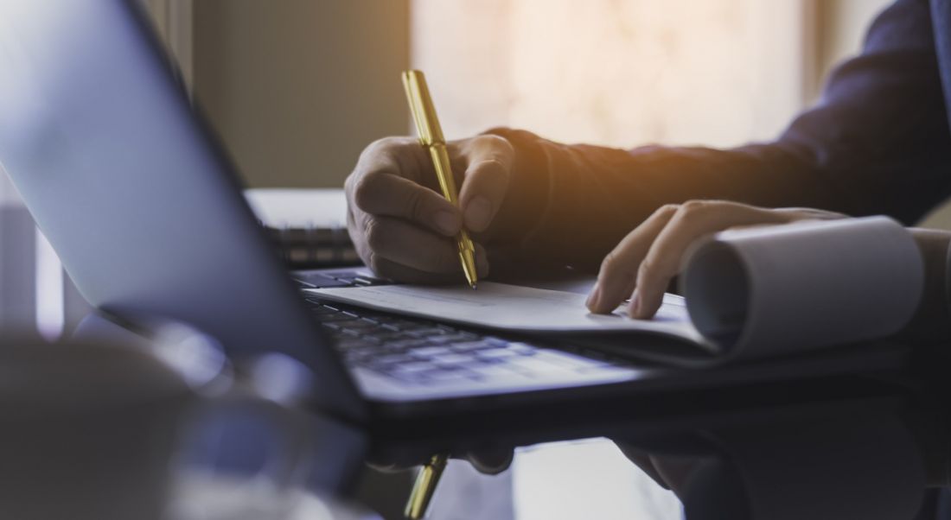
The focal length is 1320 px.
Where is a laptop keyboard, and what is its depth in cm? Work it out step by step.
Location: (431, 344)
Edges: (312, 313), (615, 364)
Apparent size = sqrt((615 - 312)^2 + (364 - 313)^2) = 307 px
Actual size: about 14.6 cm
Depth = focal length * actual size / apparent size = 1320 * 14.6 / 307 = 62.8 cm
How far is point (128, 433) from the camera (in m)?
0.413
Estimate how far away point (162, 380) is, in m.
0.420
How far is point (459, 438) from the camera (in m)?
0.561
